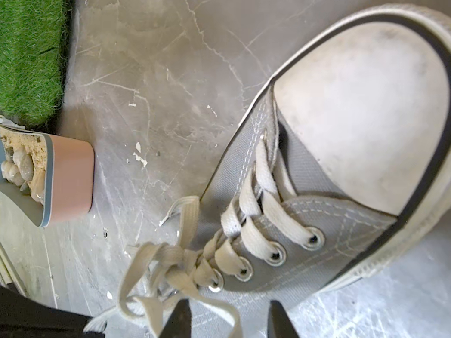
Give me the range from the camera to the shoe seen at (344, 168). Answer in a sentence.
The distance from the camera to the shoe seen at (344, 168) is 10.3 centimetres.
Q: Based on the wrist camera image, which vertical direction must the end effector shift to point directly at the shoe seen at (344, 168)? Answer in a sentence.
In image space, the end effector points at the shoe seen at (344, 168) after moving up.
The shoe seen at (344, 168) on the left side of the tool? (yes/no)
no
